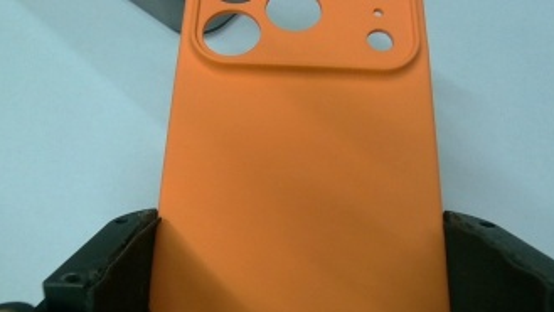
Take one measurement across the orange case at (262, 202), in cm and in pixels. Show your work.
Real size ≈ 6.4 cm
Endpoints: (160, 202), (440, 202)
Apparent size = 440 − 160 = 280 px
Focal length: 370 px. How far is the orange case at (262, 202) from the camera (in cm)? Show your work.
Depth = focal length × real size ÷ apparent size = 370 × 6.4 ÷ 280 = 8.5 cm
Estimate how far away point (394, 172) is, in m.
0.084
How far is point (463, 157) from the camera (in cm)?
15.5
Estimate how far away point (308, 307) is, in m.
0.078
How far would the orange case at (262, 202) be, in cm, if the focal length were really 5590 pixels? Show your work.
Depth = focal length × real size ÷ apparent size = 5590 × 6.4 ÷ 280 = 127.8 cm
